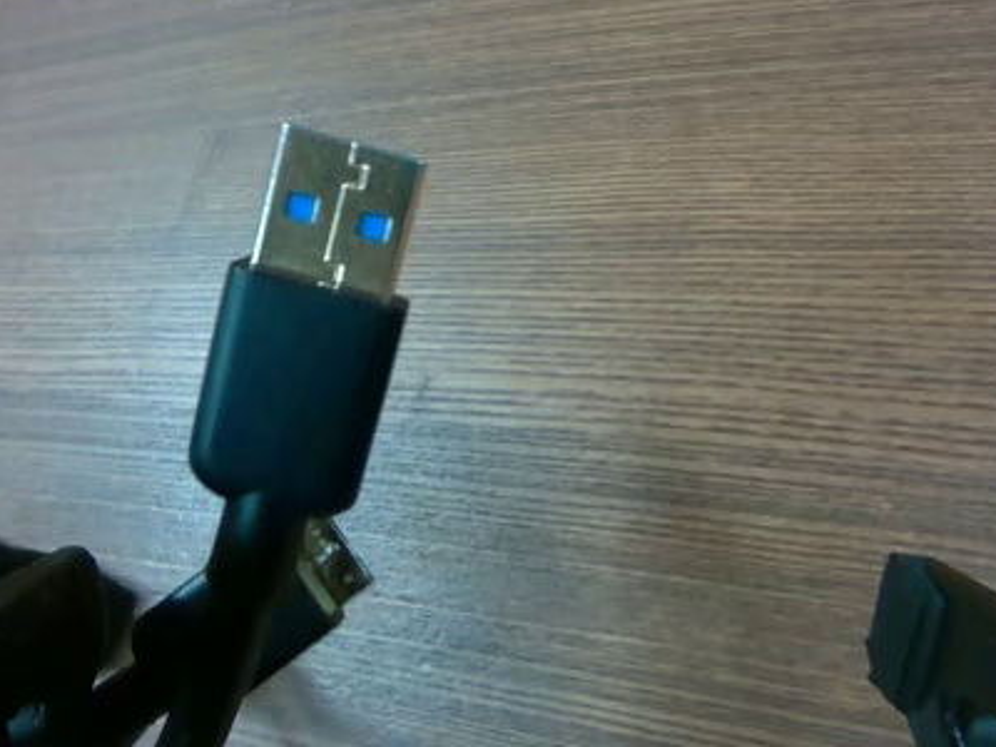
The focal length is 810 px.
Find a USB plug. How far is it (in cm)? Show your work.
Location: (342, 190)
Edge pixels: (319, 285), (355, 142)
Size in pixels = sqrt((355 - 319)^2 + (285 - 142)^2) = 147 px
Actual size: about 1.7 cm
Depth = focal length * actual size / size in pixels = 810 * 1.7 / 147 = 9.4 cm
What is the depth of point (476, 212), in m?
0.242
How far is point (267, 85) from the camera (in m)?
0.294
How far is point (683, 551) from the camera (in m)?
0.185
